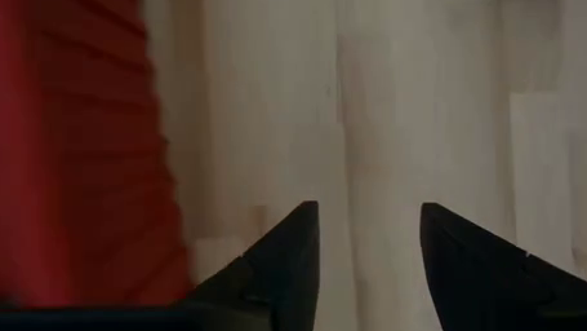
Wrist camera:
Question: I want to know how far the surface at (510, 76) is from the camera.
Answer: Around 33 cm.

Question: I want to know how far the surface at (201, 259) is from the camera.
Answer: Around 37 cm.

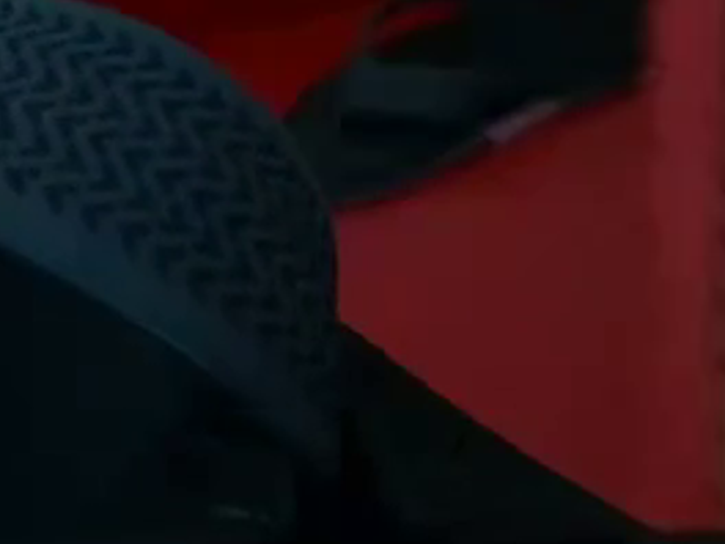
Question: I want to know how far the surface at (366, 438) is from the camera.
Answer: Around 8 cm.

Question: I want to know how far the surface at (311, 309) is from the camera.
Answer: Around 9 cm.

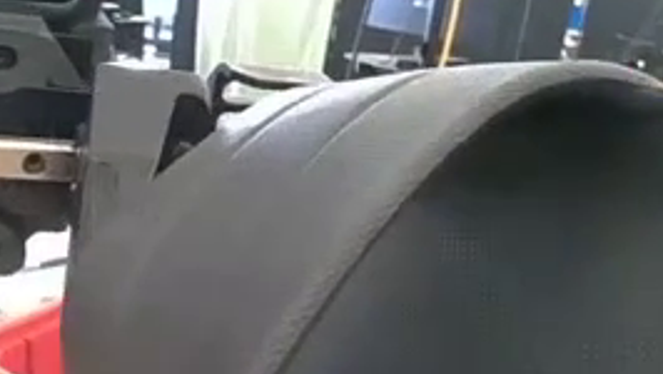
Question: I want to know how far the surface at (178, 138) is from the camera.
Answer: Around 21 cm.

Question: I want to know how far the surface at (395, 63) is from the camera.
Answer: Around 345 cm.

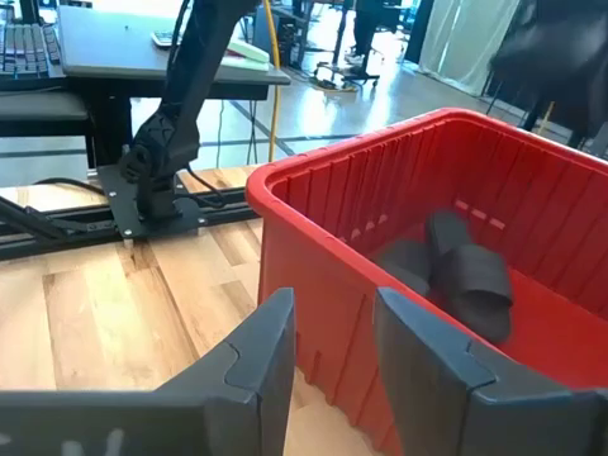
Question: I want to know how far the surface at (585, 221) is from the camera.
Answer: Around 56 cm.

Question: I want to know how far the surface at (544, 222) is from the camera.
Answer: Around 60 cm.

